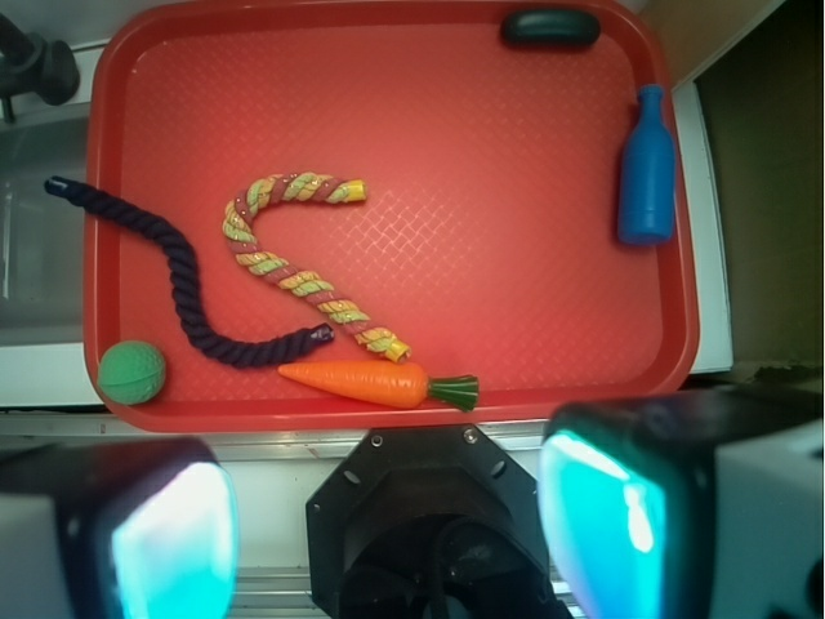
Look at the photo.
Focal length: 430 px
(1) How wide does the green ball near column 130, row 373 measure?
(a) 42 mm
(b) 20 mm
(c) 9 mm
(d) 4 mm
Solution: a
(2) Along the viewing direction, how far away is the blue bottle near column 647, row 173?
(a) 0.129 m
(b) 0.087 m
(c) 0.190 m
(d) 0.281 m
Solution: d
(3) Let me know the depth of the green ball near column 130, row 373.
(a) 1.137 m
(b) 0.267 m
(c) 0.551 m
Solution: b
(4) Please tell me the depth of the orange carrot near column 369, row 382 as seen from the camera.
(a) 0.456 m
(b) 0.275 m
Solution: b
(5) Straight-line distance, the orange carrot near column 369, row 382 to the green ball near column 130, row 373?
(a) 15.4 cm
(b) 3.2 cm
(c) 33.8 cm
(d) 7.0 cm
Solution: a
